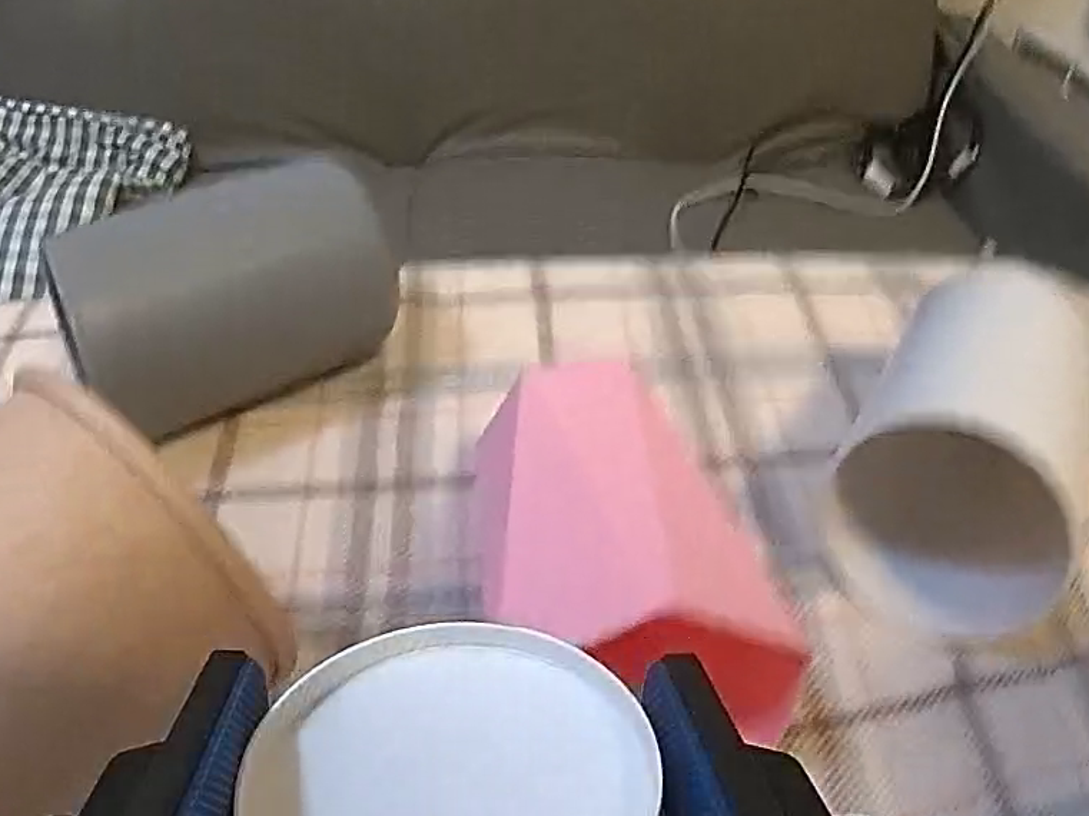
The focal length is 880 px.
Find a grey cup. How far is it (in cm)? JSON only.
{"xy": [221, 285], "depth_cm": 23.9}
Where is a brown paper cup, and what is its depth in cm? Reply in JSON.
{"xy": [13, 616], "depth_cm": 13.4}
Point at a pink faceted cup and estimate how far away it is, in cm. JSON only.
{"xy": [628, 544], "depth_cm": 15.7}
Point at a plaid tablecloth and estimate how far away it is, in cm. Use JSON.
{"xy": [986, 759], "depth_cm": 18.2}
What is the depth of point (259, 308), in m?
0.248
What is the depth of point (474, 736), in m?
0.102
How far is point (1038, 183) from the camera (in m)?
0.672
